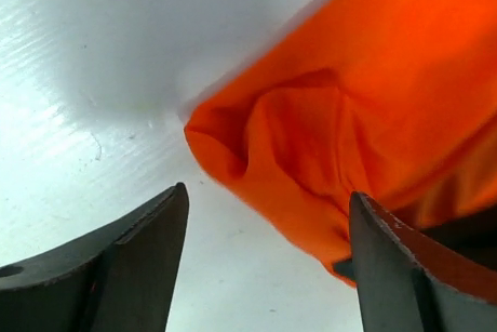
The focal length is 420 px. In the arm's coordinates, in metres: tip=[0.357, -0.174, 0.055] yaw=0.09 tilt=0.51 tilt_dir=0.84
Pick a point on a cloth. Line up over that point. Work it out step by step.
Cloth: at (462, 72)
Spot straight below the gripper: (239, 150)
Gap right in the picture ≈ 0.113 m
Gap up in the picture ≈ 0.019 m
Picture right, in the arm's axes = (cos(yaw), sin(yaw)) = (cos(0.09), sin(0.09)) = (0.996, 0.090)
Picture up, in the arm's axes = (-sin(yaw), cos(yaw)) = (-0.090, 0.996)
Move = gap right * picture right + gap up * picture up = 0.113 * (0.996, 0.090) + 0.019 * (-0.090, 0.996) = (0.111, 0.029) m
New position = tip + move = (0.357, -0.174) + (0.111, 0.029) = (0.468, -0.145) m
Length of the move = sqrt(0.111^2 + 0.029^2) = 0.115 m
Lined up already (within 0.02 m)? 0.115 >= 0.02, so no
